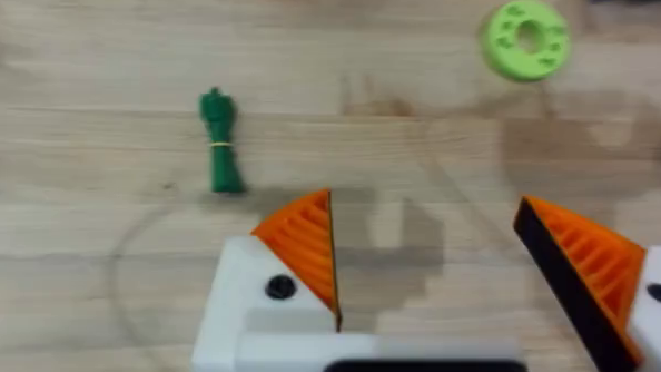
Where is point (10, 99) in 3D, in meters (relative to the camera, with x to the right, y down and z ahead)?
(-0.305, -0.082, 0.390)

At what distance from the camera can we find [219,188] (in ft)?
1.261

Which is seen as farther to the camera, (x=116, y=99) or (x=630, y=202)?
(x=630, y=202)

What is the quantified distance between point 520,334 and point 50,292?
1.543 ft

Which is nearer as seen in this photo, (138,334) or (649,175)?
(138,334)

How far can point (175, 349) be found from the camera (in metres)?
0.389

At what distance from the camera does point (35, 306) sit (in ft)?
1.244

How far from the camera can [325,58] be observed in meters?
0.429

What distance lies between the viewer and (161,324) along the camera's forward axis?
39.0 cm

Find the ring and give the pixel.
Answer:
(526,37)

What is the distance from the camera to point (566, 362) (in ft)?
1.410

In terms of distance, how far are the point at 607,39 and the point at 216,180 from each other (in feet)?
1.534

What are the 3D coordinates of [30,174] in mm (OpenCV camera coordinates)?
(-285, -11, 386)

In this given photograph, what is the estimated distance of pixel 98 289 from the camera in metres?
0.386

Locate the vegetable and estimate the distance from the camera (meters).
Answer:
(220, 154), 0.383 meters

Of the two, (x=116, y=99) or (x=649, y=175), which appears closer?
(x=116, y=99)

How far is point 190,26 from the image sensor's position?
1.363 ft

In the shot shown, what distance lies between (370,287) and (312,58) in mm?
246

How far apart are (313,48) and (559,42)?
26.7 cm
